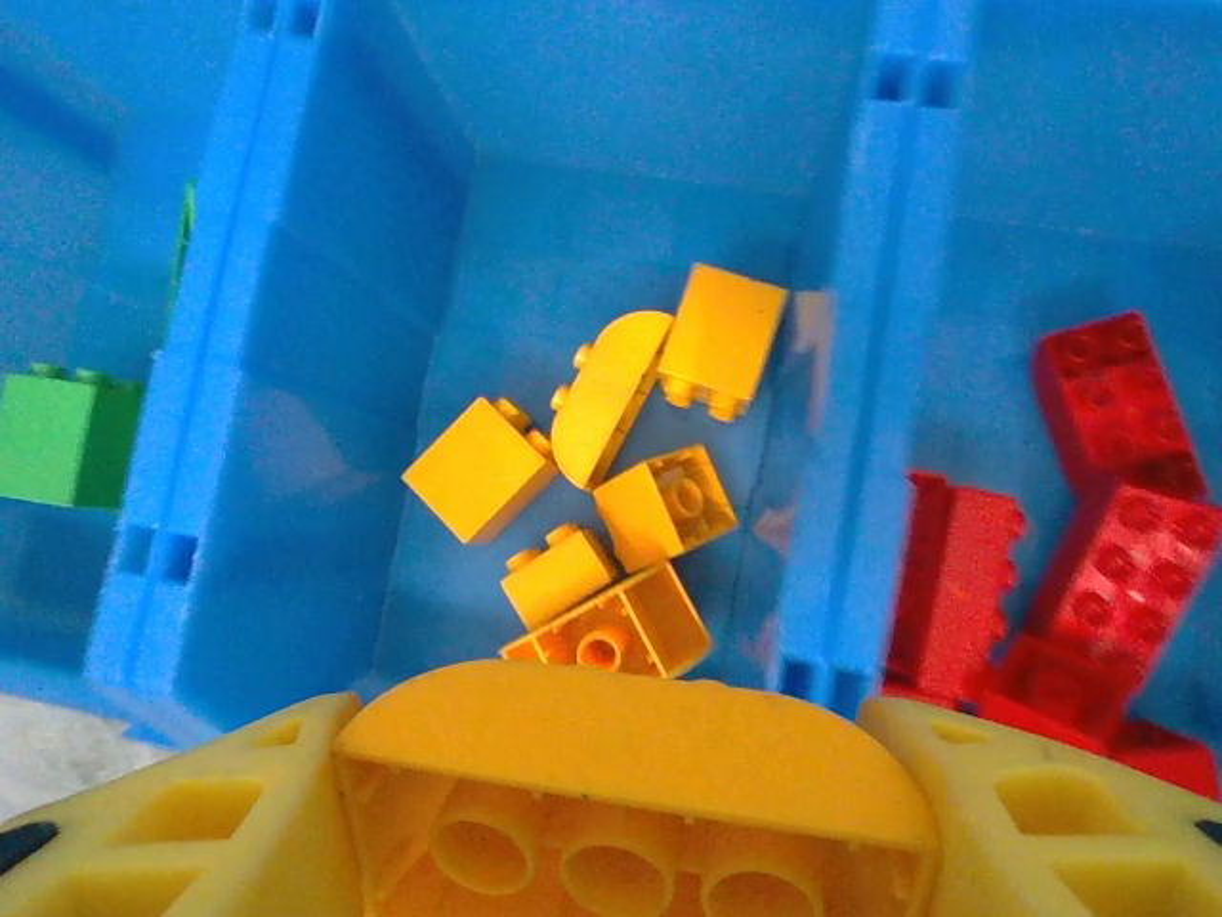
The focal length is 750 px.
If you measured straight from the orange lego at pixel (715,354) to the orange-yellow lego at pixel (663,507) with a ruler, what would you get? Answer in a sentence.

My estimate is 5.2 centimetres.

The orange lego at pixel (715,354): how wide? Tell me briefly.

Somewhere near 3.2 centimetres.

Compute the depth of the orange-yellow lego at pixel (663,507) in camera coordinates. Tell me briefly.

24.0 centimetres, roughly.

what is distance of the orange lego at pixel (715,354) to the camera
Tell me briefly.

24.3 centimetres.

Find the depth of the blue plastic bin at pixel (107,85). Tell me briefly.

Maybe 28.2 centimetres.

